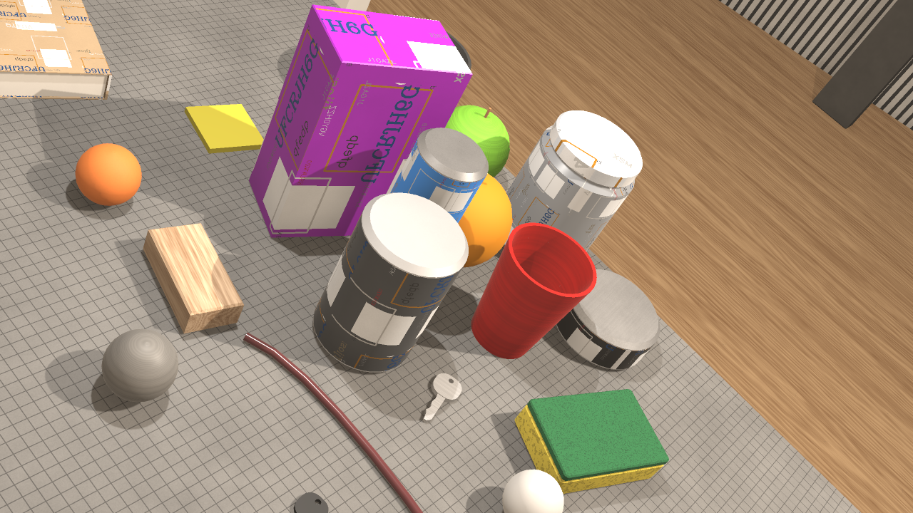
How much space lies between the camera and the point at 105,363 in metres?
0.52

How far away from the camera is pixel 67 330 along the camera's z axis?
0.56m

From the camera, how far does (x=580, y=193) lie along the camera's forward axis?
28.37 inches

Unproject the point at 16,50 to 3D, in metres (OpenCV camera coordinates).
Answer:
(-0.322, -0.151, 0.668)

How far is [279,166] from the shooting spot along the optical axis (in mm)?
663

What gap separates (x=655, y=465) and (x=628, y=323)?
12.3 centimetres

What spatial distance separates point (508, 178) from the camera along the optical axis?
862 millimetres

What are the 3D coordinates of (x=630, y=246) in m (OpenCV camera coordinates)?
(0.461, -0.025, 2.406)

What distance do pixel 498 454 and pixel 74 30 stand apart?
0.46 meters

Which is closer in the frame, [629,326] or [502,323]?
[502,323]

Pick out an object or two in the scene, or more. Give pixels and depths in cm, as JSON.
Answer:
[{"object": "sponge", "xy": [590, 439], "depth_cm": 63.7}, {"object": "ball", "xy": [140, 365], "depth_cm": 51.6}]

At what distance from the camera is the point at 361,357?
615 millimetres

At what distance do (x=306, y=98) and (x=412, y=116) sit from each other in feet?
0.24

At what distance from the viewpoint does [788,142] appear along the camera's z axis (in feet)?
10.72

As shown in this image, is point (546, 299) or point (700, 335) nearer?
point (546, 299)

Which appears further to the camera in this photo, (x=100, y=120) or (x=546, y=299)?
(x=100, y=120)

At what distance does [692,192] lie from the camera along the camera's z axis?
2734 mm

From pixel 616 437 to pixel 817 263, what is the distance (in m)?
2.32
